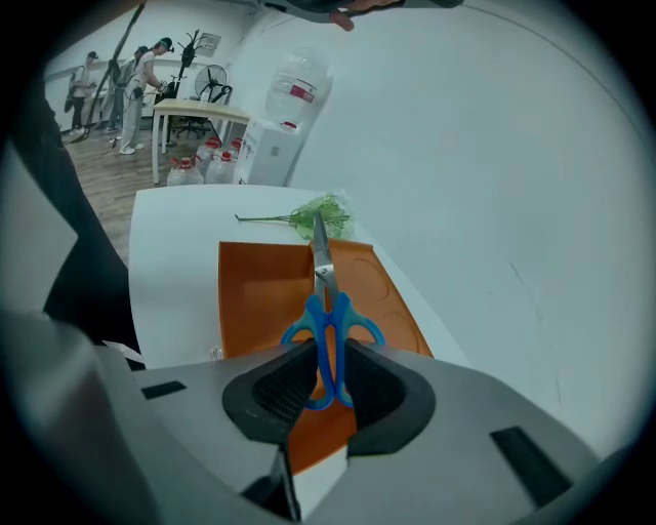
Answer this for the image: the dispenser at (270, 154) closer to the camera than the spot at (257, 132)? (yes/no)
no
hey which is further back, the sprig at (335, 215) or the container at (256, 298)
the sprig
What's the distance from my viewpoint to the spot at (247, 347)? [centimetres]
15.2 centimetres
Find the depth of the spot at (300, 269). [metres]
0.235 metres
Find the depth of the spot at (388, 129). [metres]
0.520 metres
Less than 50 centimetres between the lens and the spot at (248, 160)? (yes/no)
no
